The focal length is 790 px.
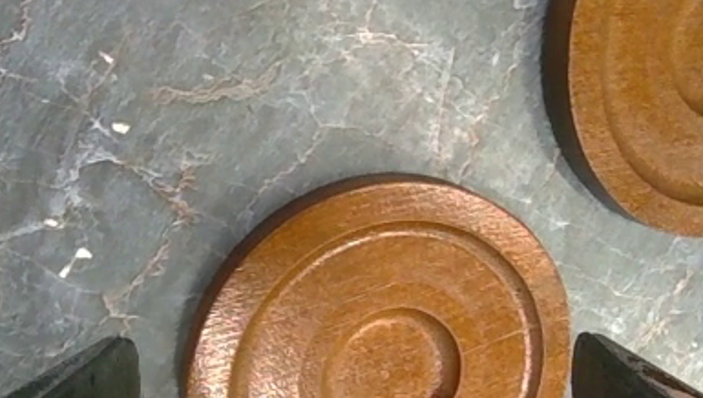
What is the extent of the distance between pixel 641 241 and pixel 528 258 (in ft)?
0.15

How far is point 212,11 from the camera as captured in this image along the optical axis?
0.612ft

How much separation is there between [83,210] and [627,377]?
0.13 m

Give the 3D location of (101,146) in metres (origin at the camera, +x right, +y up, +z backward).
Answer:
(-0.058, 0.012, -0.185)

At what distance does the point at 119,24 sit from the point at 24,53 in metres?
0.02

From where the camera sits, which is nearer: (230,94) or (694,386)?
(230,94)

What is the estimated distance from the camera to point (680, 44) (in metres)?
0.22

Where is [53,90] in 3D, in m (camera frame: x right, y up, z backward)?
(-0.067, 0.024, -0.179)

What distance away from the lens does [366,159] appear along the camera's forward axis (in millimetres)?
206

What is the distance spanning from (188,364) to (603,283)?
12.6cm

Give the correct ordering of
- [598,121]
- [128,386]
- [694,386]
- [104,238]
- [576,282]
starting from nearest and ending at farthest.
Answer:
[128,386] < [104,238] < [598,121] < [576,282] < [694,386]

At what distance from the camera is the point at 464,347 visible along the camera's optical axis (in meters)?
0.22

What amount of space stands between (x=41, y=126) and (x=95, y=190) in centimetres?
1.9

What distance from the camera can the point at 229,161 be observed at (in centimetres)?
19.5

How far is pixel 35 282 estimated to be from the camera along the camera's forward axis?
7.34 inches

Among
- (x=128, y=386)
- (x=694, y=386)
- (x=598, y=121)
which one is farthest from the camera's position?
(x=694, y=386)

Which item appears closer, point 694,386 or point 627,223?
point 627,223

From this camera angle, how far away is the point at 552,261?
8.57 inches

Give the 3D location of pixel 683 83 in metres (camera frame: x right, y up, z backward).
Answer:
(0.093, 0.032, -0.222)

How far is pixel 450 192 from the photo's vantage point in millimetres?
204

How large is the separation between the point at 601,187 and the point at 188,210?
110 mm

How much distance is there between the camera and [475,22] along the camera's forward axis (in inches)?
8.15
